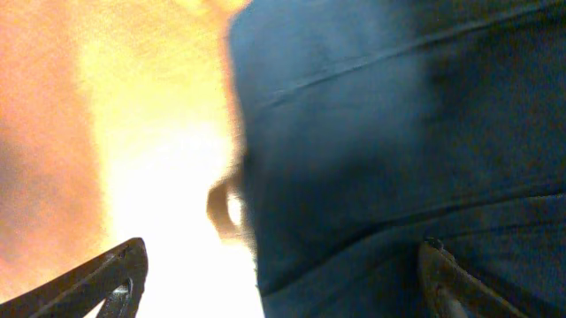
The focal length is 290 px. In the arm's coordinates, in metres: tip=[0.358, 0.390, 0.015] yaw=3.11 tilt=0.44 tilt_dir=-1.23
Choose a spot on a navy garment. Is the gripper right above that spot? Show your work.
Navy garment: at (401, 93)
Spot straight below the gripper: (289, 242)
Error right in the image ≈ 0.042 m
Error up in the image ≈ 0.059 m
Image right, in the arm's axes = (cos(yaw), sin(yaw)) = (cos(3.11), sin(3.11)) = (-1.000, 0.032)
Image up, in the arm's axes = (-sin(yaw), cos(yaw)) = (-0.032, -1.000)
Move = error right × image right + error up × image up = 0.042 × (-1.000, 0.032) + 0.059 × (-0.032, -1.000) = (-0.044, -0.058) m
New position = tip + move = (0.358, 0.390) + (-0.044, -0.058) = (0.314, 0.332) m
Distance to move = √((-0.044)² + (-0.058)²) = 0.073 m
Lined up (within 0.02 m)? 0.073 ≥ 0.02, so no
